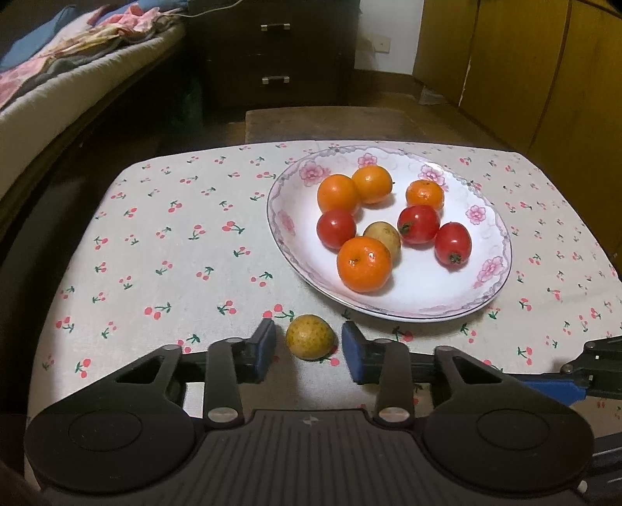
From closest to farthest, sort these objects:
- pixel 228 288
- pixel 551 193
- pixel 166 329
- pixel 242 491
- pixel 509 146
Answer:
pixel 242 491
pixel 166 329
pixel 228 288
pixel 551 193
pixel 509 146

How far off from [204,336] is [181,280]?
49mm

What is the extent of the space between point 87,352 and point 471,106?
1.24 metres

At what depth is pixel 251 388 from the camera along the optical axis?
5.72 inches

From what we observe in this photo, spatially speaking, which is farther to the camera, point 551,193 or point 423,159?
point 551,193

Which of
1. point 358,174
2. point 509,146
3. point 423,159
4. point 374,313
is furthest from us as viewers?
point 509,146

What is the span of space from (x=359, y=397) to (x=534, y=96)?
95.6cm

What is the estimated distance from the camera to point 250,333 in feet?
0.55

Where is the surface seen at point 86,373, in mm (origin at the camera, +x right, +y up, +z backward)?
(-143, -71, -133)

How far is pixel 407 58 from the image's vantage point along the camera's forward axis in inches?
44.86

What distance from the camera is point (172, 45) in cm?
53.4

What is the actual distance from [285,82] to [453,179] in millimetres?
850

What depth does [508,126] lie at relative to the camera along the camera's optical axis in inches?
28.32

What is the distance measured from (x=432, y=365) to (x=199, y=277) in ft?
0.52

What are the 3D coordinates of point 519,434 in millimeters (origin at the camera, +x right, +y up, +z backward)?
(46, -38, -43)

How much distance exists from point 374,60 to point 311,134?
1169mm

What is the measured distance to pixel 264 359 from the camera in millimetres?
113

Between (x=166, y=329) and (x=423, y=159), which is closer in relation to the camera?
(x=166, y=329)

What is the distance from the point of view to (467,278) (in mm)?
187

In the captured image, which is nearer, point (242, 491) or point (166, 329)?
point (242, 491)

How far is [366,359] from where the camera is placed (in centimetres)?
10.2

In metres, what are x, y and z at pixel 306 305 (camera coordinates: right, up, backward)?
(-0.002, -0.028, -0.182)

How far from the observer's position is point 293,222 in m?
0.21
